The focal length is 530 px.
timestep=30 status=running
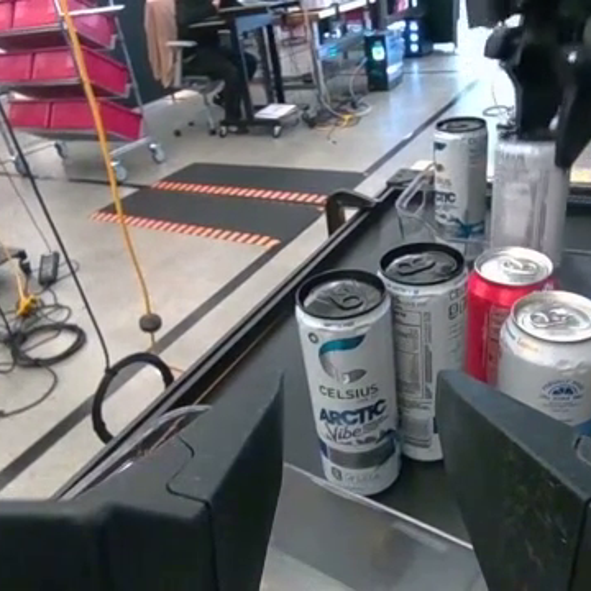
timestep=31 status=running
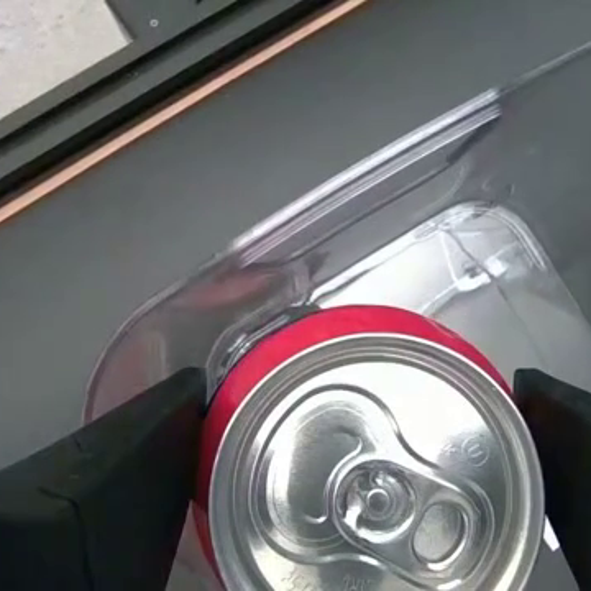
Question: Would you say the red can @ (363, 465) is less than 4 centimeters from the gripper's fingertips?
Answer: Yep.

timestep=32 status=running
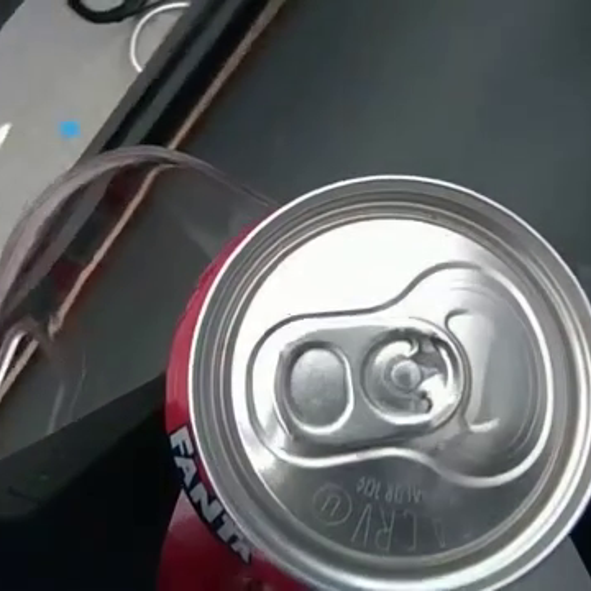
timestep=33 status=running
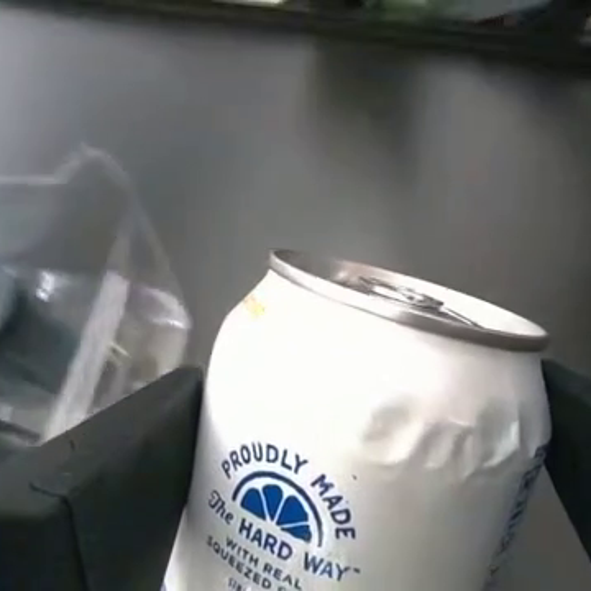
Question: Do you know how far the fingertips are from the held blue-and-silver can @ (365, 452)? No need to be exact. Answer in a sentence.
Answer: The held blue-and-silver can @ (365, 452) is located 3 centimeters from the end effector's fingertips.

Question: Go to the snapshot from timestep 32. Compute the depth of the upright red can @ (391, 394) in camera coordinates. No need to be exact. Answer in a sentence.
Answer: By my estimate, the upright red can @ (391, 394) is 7 centimeters from the camera.

